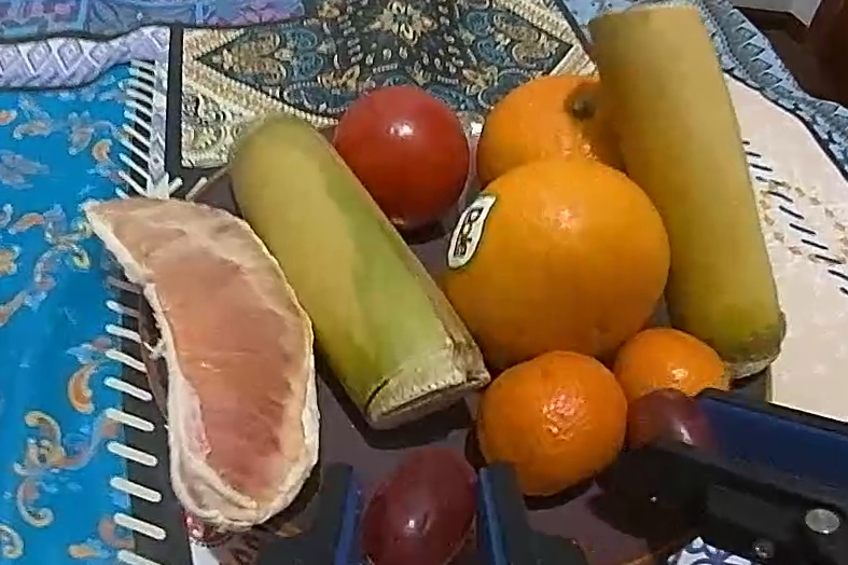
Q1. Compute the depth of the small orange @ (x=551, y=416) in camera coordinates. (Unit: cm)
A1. 15 centimetres

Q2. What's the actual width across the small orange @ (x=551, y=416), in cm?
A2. 4 centimetres

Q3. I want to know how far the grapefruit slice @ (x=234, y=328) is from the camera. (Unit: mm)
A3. 150 millimetres

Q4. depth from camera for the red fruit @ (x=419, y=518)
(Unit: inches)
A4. 5 inches

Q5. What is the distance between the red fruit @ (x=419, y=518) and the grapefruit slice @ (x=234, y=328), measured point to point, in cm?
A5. 6 centimetres

